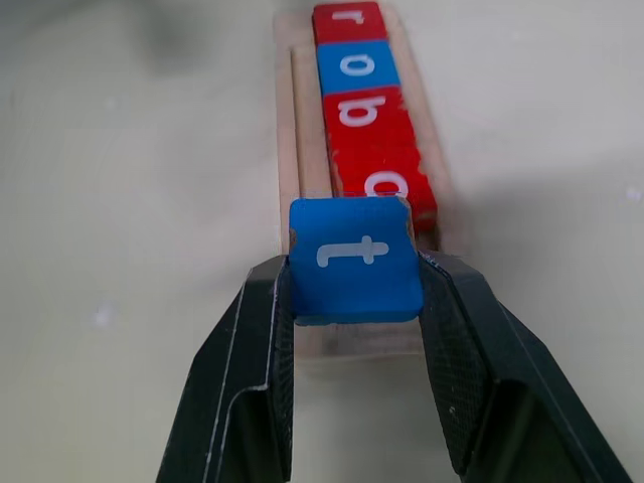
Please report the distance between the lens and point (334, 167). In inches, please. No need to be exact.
6 in.
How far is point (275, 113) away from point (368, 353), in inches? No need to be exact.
4 in.
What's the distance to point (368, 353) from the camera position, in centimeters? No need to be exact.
11 cm.
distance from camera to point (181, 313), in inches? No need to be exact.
5 in.
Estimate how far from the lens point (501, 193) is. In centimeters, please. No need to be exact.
14 cm.
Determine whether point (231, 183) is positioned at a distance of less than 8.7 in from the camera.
Yep.
